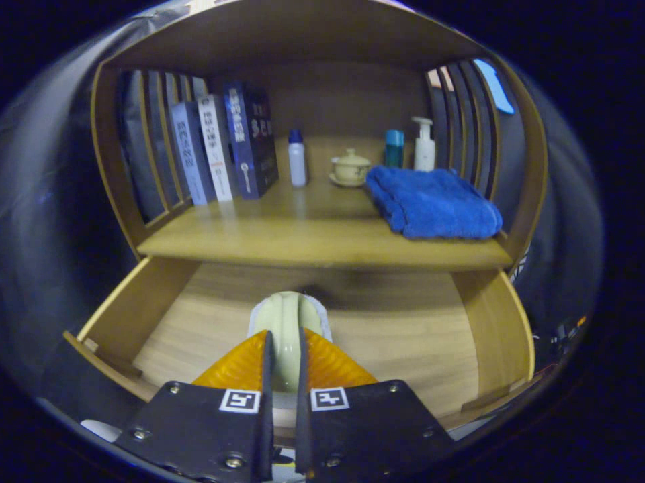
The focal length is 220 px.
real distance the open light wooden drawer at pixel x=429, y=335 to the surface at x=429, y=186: 0.247 metres.
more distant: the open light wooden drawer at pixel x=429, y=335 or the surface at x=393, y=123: The surface at x=393, y=123.
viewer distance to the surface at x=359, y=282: 0.361 metres.
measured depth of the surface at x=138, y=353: 0.195 metres.
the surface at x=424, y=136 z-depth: 0.376 metres.
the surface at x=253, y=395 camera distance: 0.057 metres.
